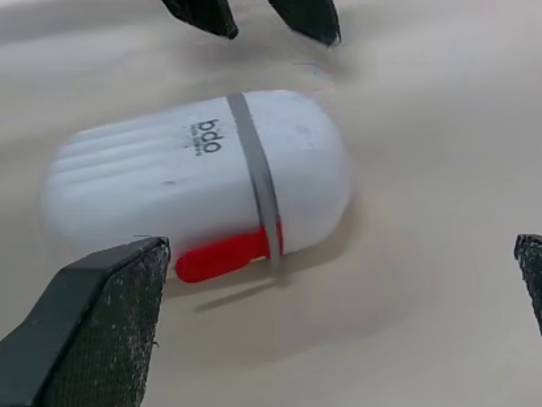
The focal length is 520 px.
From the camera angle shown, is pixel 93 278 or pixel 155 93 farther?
pixel 155 93

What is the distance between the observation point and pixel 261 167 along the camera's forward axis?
17.4cm

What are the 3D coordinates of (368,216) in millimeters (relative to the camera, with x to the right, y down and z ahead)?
(39, 5, 208)

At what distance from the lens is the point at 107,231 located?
172 millimetres

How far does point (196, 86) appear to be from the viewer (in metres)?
0.297

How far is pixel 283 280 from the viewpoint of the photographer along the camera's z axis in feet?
0.614

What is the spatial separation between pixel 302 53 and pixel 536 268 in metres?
0.240

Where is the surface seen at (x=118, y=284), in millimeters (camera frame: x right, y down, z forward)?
(-22, 12, 77)

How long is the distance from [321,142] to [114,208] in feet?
0.242

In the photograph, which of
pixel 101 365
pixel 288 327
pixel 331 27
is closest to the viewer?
pixel 101 365

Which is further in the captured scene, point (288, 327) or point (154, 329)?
point (288, 327)

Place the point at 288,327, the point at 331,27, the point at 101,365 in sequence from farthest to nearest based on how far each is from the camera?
the point at 331,27 → the point at 288,327 → the point at 101,365

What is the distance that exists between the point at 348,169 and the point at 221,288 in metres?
0.063

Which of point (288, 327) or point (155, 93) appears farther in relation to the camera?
point (155, 93)

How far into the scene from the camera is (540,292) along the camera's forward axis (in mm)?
92

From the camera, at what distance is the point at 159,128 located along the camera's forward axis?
19.3 cm

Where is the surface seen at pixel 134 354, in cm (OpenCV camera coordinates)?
(-2.2, 2.4, 8.2)

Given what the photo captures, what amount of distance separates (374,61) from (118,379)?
10.23 inches

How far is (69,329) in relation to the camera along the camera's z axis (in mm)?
64

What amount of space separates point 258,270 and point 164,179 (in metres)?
0.049

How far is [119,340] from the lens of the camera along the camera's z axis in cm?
7.6

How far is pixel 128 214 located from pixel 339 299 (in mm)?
76

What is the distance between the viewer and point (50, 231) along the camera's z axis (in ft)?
0.590
